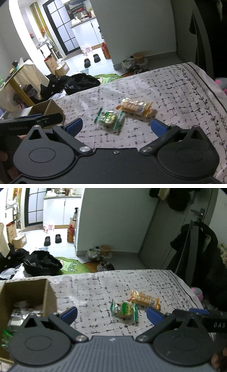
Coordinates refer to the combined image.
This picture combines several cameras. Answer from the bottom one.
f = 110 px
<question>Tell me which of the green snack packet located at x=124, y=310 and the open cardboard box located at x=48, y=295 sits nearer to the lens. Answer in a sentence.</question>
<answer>Of the two, the green snack packet located at x=124, y=310 and the open cardboard box located at x=48, y=295, the one nearest the camera is the open cardboard box.</answer>
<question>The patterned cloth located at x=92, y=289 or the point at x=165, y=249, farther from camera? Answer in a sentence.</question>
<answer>Of the patterned cloth located at x=92, y=289 and the point at x=165, y=249, the more distant from the viewpoint is the point at x=165, y=249.</answer>
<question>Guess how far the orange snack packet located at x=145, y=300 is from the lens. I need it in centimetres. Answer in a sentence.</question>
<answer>The z-distance from the camera to the orange snack packet located at x=145, y=300 is 33.1 cm.</answer>
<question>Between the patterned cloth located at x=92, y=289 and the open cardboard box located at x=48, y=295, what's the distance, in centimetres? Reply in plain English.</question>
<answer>Straight-line distance, the patterned cloth located at x=92, y=289 to the open cardboard box located at x=48, y=295: 16.6 cm.</answer>
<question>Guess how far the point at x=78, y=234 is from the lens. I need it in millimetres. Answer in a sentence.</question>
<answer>From the viewpoint of this photo, the point at x=78, y=234 is 1103 mm away.</answer>
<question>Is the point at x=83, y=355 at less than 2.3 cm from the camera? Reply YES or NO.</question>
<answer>NO</answer>
